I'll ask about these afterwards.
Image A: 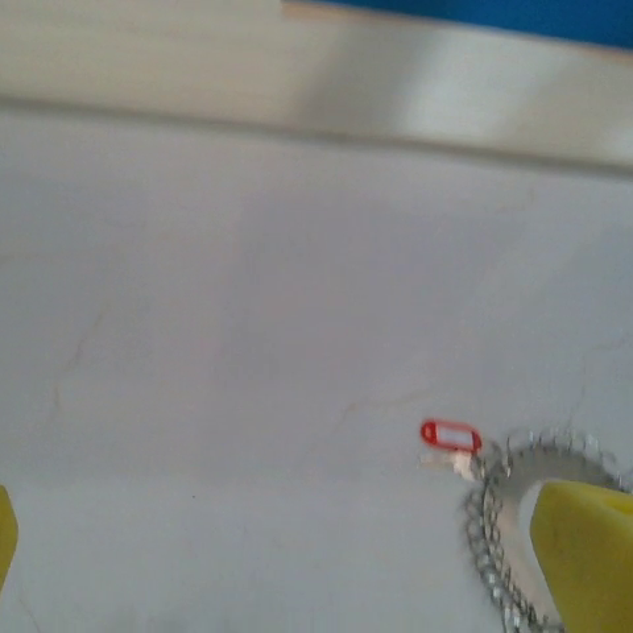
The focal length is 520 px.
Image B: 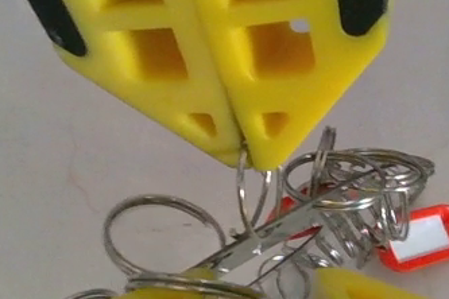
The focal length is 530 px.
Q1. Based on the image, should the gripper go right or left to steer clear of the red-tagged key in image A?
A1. left

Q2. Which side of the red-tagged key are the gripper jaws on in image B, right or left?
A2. left

